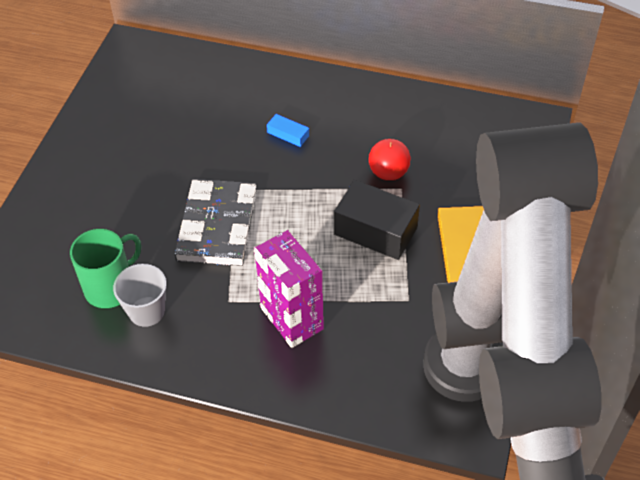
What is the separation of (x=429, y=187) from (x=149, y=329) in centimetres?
58.3

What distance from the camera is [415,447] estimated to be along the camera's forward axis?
1.535 m

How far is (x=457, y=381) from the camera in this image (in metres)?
1.564

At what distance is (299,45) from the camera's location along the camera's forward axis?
207.9cm

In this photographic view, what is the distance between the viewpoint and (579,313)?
2070 millimetres

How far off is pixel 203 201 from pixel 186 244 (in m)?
0.101

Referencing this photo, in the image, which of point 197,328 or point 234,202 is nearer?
point 197,328

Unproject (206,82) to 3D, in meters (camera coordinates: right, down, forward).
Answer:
(-0.234, -0.324, 2.033)

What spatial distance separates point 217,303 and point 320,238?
8.85 inches

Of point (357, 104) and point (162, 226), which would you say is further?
point (357, 104)

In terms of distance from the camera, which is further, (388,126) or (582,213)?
(582,213)

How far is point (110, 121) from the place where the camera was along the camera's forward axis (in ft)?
6.462

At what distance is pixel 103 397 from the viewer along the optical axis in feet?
8.187

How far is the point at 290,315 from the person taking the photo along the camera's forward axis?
1568mm

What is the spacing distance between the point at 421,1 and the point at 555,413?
1.070m

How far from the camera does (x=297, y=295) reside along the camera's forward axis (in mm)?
1538

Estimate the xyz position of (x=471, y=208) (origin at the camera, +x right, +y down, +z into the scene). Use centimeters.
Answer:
(27.5, -5.7, 179.2)
